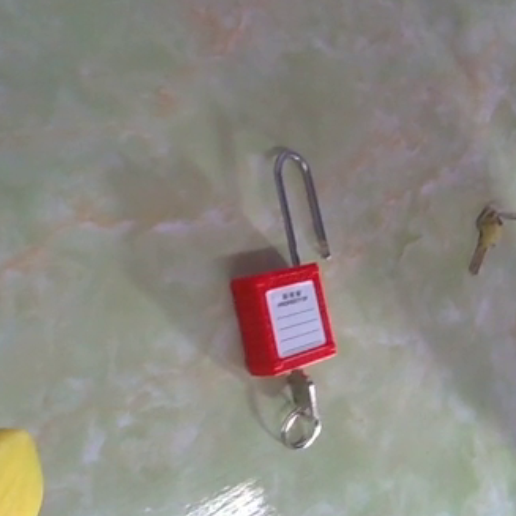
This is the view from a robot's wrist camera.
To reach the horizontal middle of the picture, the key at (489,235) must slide left.
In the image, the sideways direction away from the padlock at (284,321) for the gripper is right.
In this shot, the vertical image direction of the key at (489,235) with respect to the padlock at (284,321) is up.
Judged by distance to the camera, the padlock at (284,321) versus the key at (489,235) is closer.
